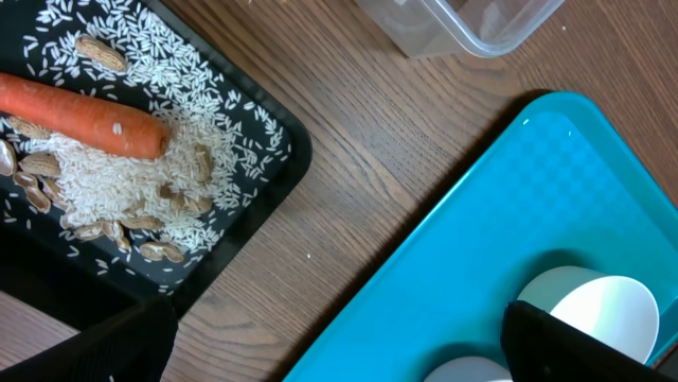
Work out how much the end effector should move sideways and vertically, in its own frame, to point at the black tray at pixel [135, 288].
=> Left: 149 mm and down: 99 mm.
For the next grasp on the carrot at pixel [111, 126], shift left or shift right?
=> Left.
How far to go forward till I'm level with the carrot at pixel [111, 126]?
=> Approximately 121 mm.
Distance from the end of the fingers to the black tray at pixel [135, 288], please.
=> Approximately 216 mm.
